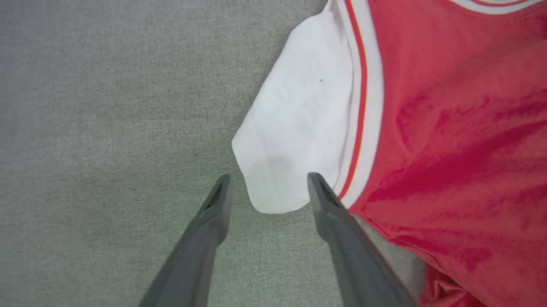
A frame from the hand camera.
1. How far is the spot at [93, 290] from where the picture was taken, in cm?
Approximately 14.7 cm.
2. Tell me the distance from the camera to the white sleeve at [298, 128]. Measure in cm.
Roughly 14.8 cm.
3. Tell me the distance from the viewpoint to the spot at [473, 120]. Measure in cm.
Estimated at 15.0 cm.
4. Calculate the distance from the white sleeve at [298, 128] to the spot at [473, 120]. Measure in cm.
My estimate is 13.1 cm.
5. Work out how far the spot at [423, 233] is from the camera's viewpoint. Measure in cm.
About 14.8 cm.
